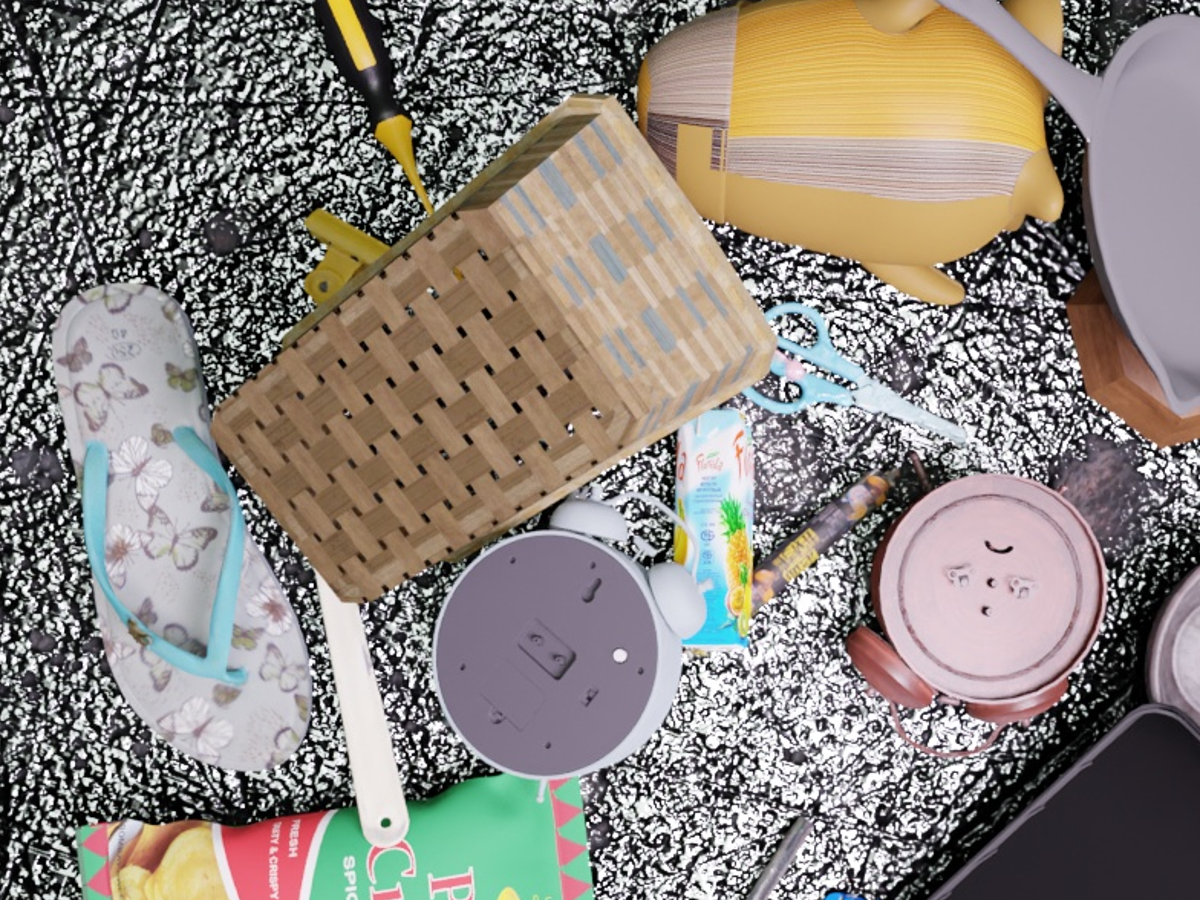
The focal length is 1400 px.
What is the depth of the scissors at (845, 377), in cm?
77.3
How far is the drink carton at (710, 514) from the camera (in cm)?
74.1
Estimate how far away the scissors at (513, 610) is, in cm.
75.7
